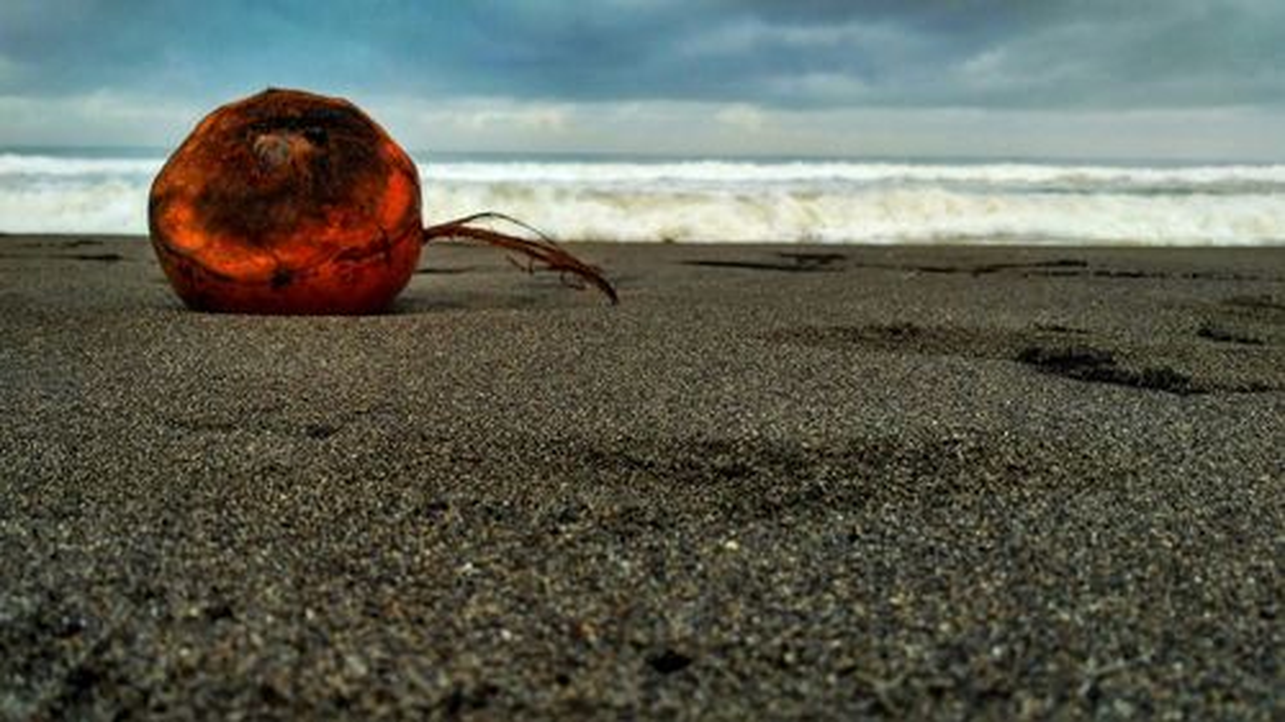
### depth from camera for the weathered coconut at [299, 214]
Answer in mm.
Looks like 1208 millimeters.

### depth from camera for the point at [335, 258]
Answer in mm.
Looks like 1228 millimeters.

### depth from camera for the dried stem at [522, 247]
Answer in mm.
Looks like 1342 millimeters.

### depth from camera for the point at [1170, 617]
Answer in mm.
Looks like 763 millimeters.

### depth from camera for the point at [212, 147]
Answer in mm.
Looks like 1235 millimeters.

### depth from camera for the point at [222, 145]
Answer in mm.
Looks like 1232 millimeters.

